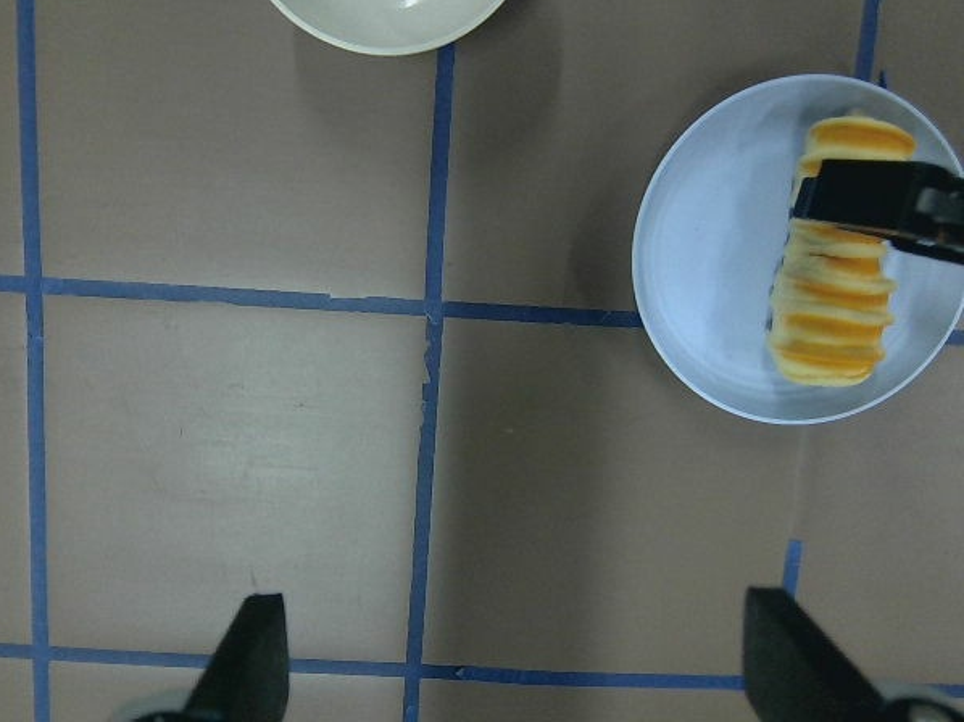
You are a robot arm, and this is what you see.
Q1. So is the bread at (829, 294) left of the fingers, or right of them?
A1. right

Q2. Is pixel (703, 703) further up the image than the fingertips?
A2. no

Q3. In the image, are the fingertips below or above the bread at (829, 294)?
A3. below

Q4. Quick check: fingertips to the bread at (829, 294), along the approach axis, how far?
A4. about 26.2 centimeters

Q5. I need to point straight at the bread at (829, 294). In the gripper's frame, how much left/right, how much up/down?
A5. right by 19.4 centimeters; up by 5.3 centimeters

